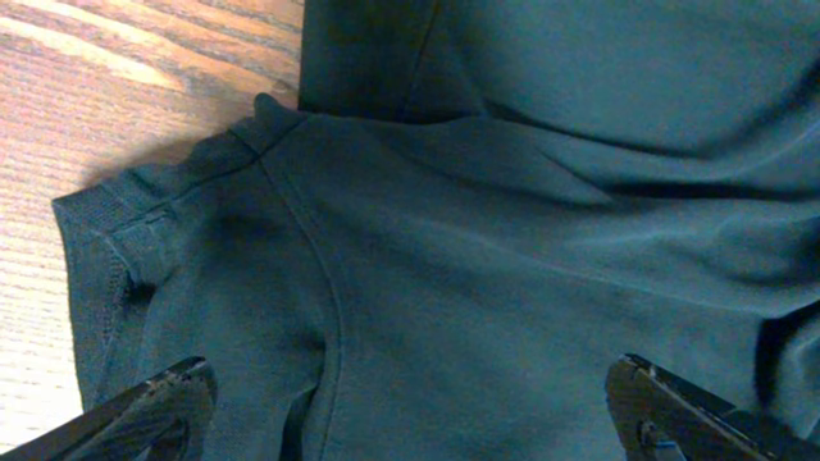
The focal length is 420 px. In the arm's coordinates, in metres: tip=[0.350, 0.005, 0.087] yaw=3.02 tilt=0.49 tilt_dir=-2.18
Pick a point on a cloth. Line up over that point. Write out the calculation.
Cloth: at (519, 210)
Where the gripper would land: (359, 298)
Gap right in the picture ≈ 0.077 m
Gap up in the picture ≈ 0.041 m
Picture right, in the arm's axes = (cos(yaw), sin(yaw)) = (cos(3.02), sin(3.02)) = (-0.993, 0.121)
Picture up, in the arm's axes = (-sin(yaw), cos(yaw)) = (-0.121, -0.993)
Move = gap right * picture right + gap up * picture up = 0.077 * (-0.993, 0.121) + 0.041 * (-0.121, -0.993) = (-0.081, -0.031) m
Goal = tip + move = (0.350, 0.005) + (-0.081, -0.031) = (0.269, -0.026) m
Distance to move = sqrt((-0.081)^2 + (-0.031)^2) = 0.087 m
Lined up before moving (within 0.02 m)? 0.087 >= 0.02, so no
